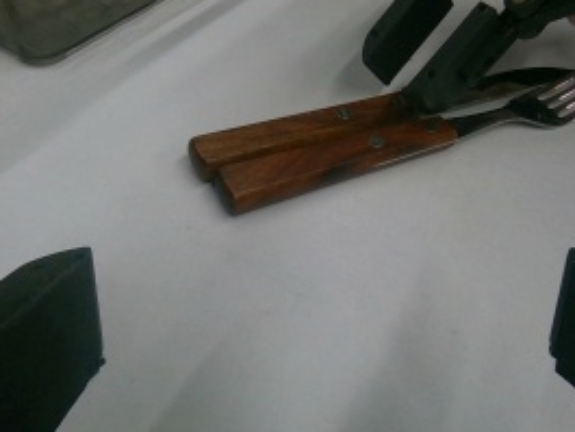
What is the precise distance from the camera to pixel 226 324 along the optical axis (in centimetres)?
13.5

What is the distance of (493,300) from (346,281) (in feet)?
0.160

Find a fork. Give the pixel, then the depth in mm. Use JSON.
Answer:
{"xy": [430, 140], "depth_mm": 184}

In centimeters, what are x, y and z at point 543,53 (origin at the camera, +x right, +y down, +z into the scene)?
(13.9, -8.8, 25.8)

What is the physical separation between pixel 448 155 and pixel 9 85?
0.586 ft

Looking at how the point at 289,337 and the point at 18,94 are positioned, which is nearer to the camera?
the point at 289,337

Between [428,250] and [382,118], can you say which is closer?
[428,250]

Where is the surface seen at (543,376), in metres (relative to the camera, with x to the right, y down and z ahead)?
(0.075, 0.047, 0.137)

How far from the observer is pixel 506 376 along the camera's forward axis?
5.32 inches

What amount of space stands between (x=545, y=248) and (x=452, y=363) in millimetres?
63

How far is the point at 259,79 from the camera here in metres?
0.211

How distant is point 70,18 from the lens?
0.637 feet

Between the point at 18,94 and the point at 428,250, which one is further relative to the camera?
the point at 18,94

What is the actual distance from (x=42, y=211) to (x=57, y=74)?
0.074 metres

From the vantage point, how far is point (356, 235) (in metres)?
0.161

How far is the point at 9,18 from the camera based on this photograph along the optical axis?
0.182 m

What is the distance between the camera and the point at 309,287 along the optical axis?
146mm

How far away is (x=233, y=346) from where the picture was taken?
130mm
